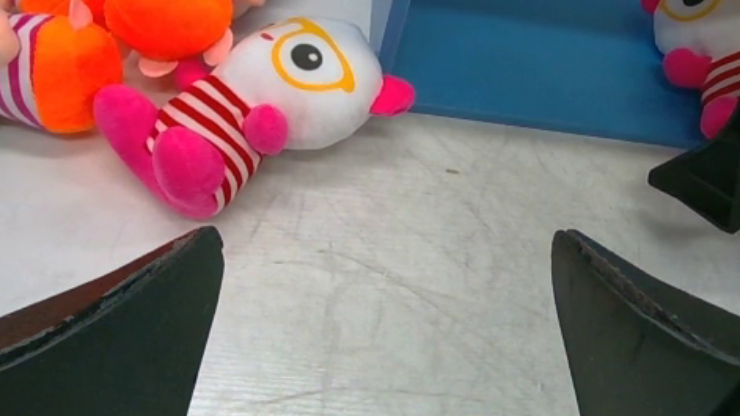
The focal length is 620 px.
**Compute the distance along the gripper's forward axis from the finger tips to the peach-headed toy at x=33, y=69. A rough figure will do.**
19 cm

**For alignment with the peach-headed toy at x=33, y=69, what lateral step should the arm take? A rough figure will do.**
Left by 22 cm

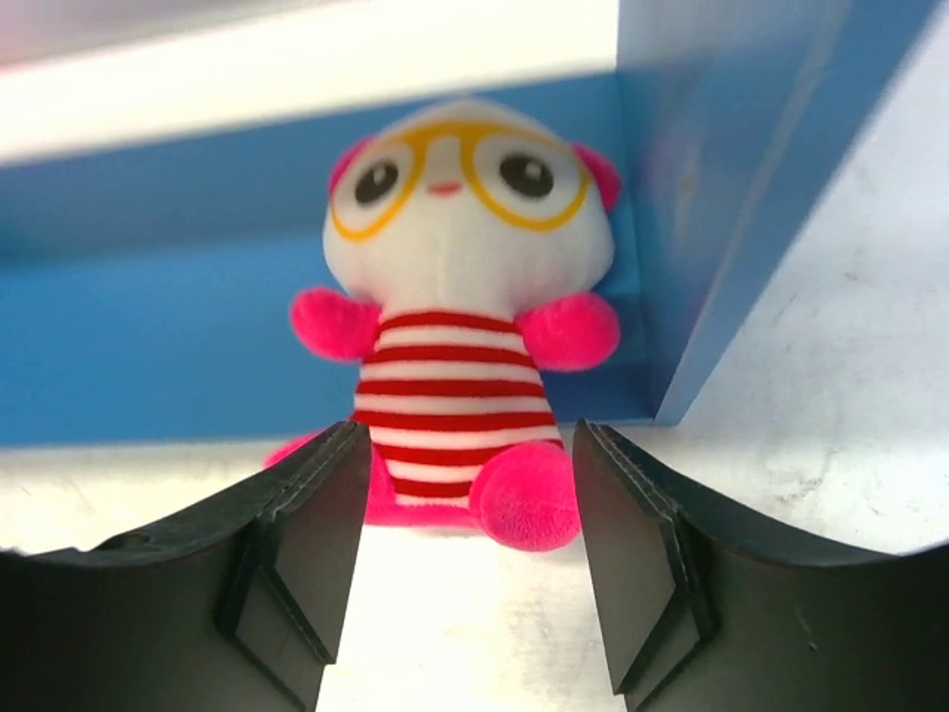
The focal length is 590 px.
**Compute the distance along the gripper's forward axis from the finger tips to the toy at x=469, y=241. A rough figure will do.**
10 cm

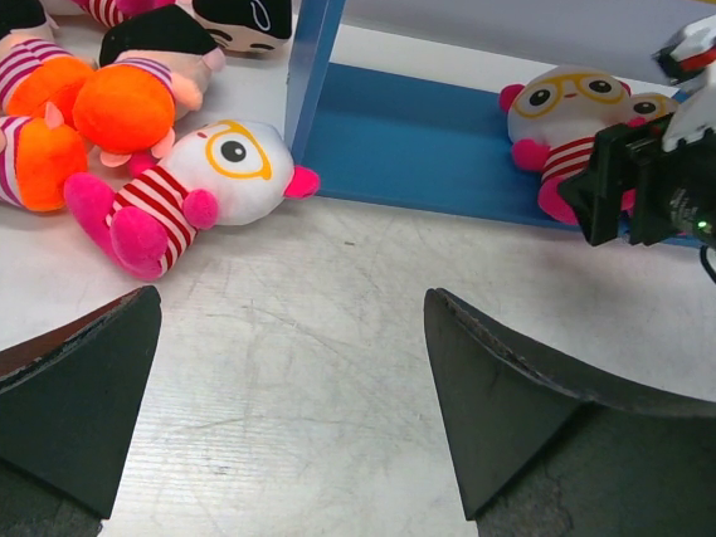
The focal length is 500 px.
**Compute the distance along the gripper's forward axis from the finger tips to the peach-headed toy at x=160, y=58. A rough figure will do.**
33 cm

